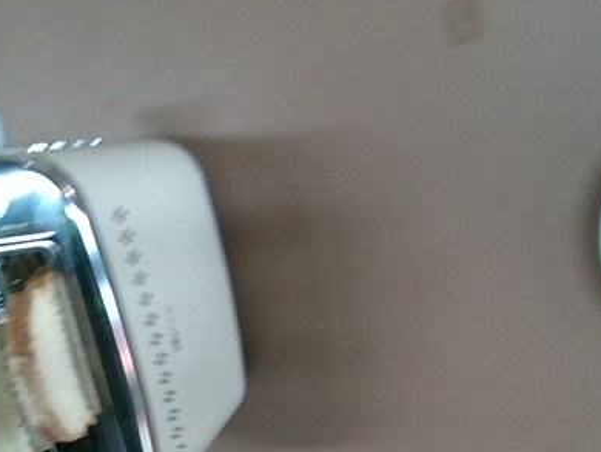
(1) How long is the bread slice at (54, 387), measured along its longest visible side?
Solution: 94 millimeters
(2) How much is the width of the bread slice at (54, 387)?
Solution: 44 millimeters
(3) From the camera, how far is the toaster?
Solution: 346 millimeters
(4) Range to the bread slice at (54, 387)?
Solution: 340 millimeters
